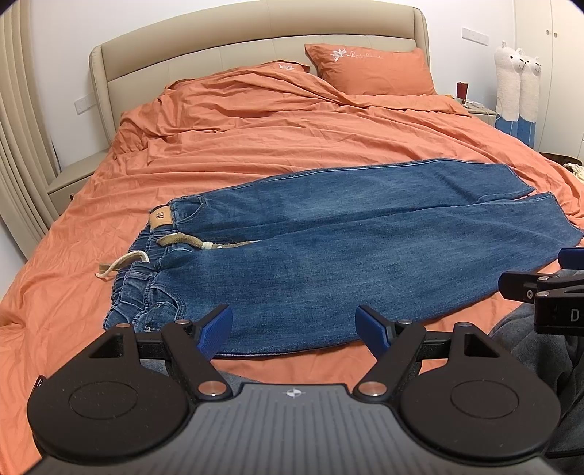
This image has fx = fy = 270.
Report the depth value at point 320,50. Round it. 110 cm
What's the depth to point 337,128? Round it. 80 cm
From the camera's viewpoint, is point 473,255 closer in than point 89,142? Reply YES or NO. YES
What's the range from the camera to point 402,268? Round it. 36 cm
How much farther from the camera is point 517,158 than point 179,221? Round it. 13 cm
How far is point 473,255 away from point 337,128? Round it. 60 cm
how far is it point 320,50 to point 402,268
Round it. 124 cm
